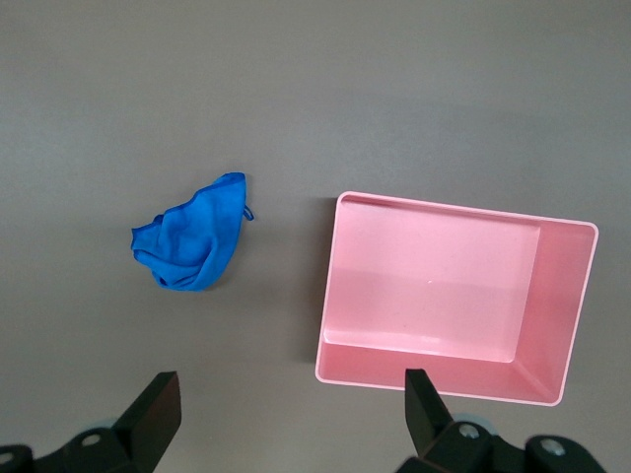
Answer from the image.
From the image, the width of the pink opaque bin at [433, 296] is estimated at 332 mm.
